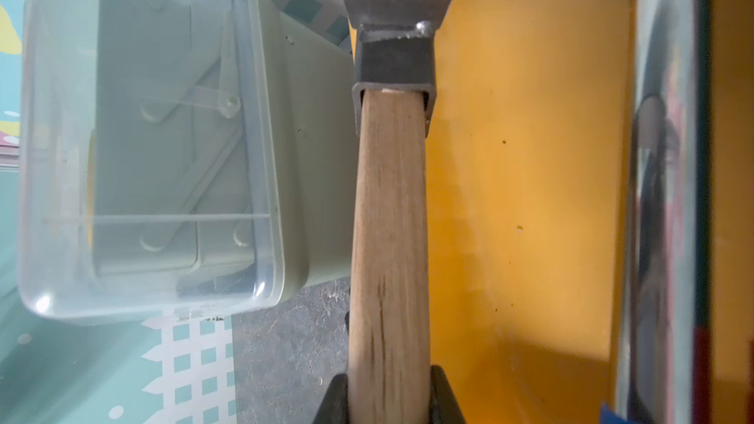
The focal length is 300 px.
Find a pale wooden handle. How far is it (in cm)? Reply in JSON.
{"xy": [389, 326], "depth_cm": 8.0}
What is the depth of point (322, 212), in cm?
21.2
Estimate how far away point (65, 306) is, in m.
0.140
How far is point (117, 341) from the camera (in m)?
0.589
